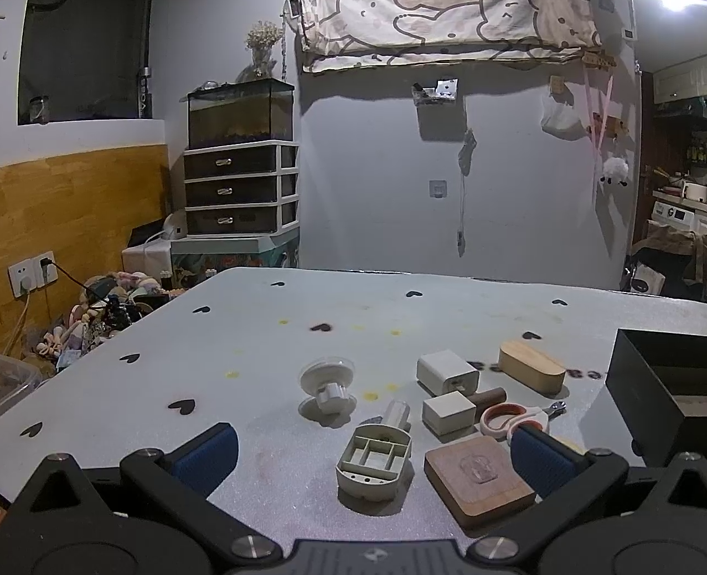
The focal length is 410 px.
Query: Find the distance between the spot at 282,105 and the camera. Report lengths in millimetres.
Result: Roughly 1233 mm.
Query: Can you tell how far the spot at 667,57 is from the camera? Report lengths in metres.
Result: 2.019 m, roughly.
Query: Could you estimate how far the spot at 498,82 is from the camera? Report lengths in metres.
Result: It's roughly 1.134 m from the lens.
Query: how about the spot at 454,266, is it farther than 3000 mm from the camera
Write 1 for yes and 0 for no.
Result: 0
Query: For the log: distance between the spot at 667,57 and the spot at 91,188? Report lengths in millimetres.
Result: I get 3524 mm.
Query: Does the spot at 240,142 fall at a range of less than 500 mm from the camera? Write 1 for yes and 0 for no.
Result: 0
